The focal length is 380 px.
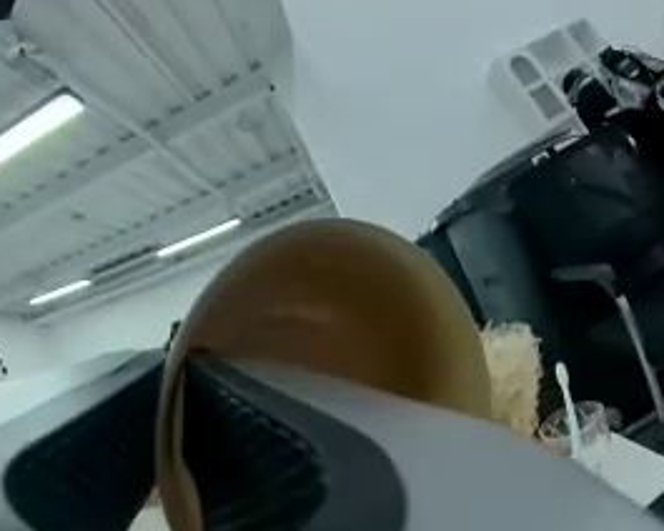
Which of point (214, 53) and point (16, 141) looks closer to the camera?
point (16, 141)

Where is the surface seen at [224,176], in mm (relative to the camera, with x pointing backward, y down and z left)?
(-4166, -1003, 1196)

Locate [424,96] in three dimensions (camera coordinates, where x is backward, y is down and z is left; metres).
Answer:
(-2.844, -1.232, -0.769)

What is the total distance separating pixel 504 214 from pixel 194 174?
307.2 cm

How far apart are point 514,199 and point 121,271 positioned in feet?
17.65

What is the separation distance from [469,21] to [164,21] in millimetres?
2539

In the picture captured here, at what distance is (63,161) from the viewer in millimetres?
2520

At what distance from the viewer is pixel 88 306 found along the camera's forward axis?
5852 mm

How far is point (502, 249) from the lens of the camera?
1.49 meters

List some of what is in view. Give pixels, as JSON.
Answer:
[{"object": "bowl", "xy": [357, 301]}]

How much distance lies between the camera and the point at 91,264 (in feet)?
15.19

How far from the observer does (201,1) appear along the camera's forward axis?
1783 mm

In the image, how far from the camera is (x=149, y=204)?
3988 mm

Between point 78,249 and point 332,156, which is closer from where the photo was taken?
point 332,156

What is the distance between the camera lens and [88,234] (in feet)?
13.24

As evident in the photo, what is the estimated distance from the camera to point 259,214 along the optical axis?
5653 mm

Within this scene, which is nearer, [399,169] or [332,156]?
[332,156]

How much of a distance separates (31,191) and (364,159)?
296.4 cm
